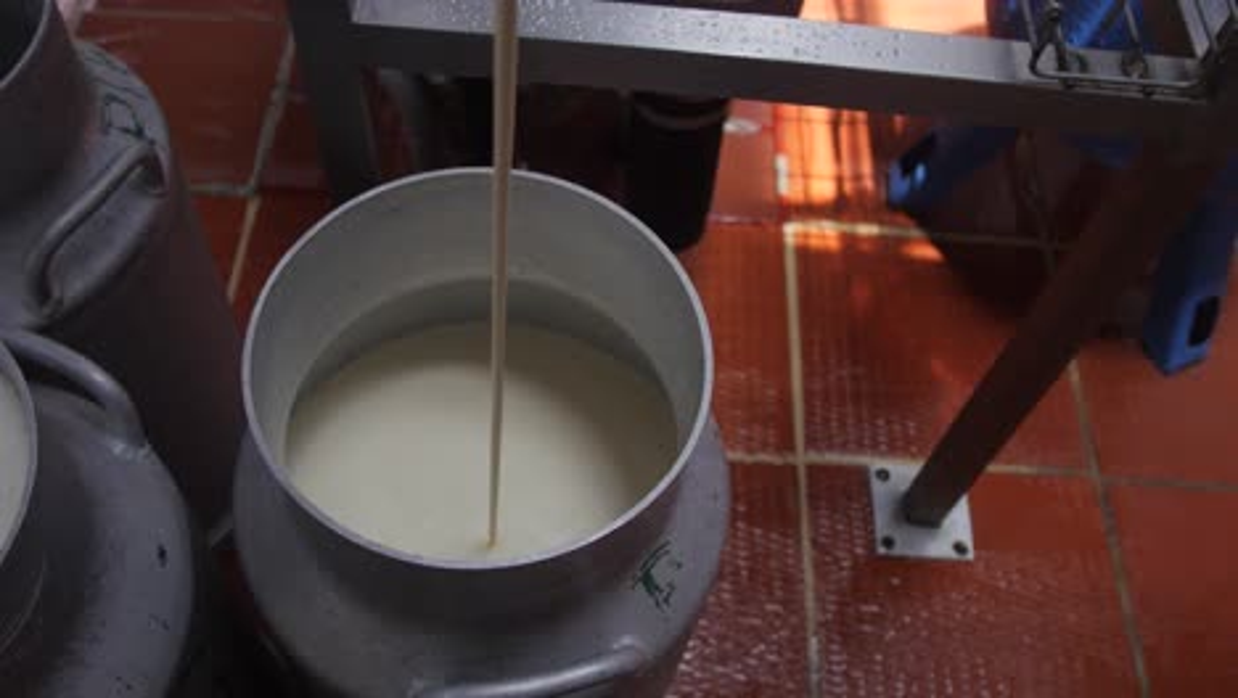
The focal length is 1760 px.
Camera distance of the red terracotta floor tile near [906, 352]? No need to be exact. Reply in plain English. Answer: About 1.7 m from the camera.
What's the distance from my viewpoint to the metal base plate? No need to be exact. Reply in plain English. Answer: 1.6 m from the camera.
